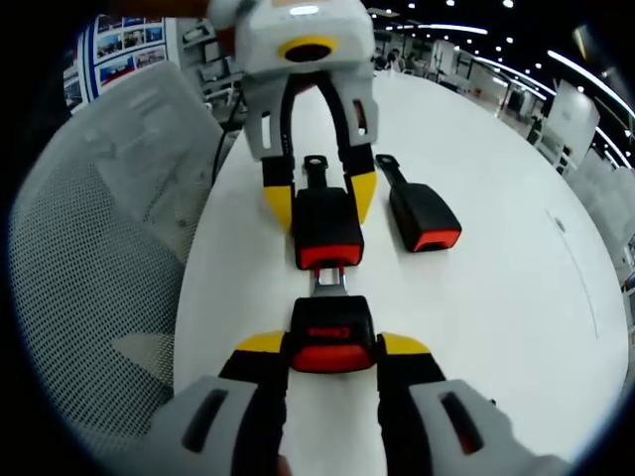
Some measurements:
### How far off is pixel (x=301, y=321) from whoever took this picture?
~0.114 meters

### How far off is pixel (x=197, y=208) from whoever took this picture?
~0.217 meters

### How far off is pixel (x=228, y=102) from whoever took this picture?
~1.599 meters

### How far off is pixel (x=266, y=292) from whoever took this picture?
~0.151 meters

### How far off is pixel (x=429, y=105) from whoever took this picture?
~0.501 meters

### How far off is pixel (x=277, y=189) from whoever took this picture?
~0.151 meters

